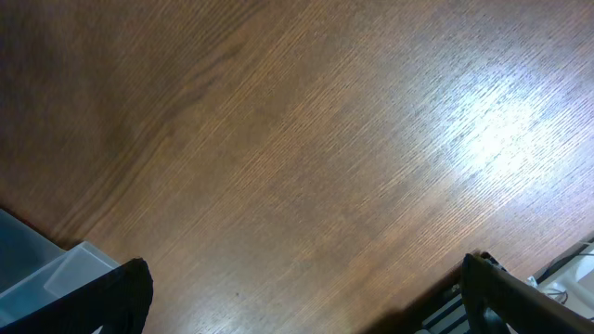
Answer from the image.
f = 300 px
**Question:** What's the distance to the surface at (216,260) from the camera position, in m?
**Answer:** 0.322 m

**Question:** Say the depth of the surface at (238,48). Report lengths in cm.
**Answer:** 25.7 cm

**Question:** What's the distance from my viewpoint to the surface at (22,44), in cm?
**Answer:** 25.8 cm

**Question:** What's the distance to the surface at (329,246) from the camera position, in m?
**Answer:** 0.315 m

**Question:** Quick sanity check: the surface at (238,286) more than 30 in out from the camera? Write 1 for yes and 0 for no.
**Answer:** 0

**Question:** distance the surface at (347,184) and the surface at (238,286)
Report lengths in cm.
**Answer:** 16.6 cm

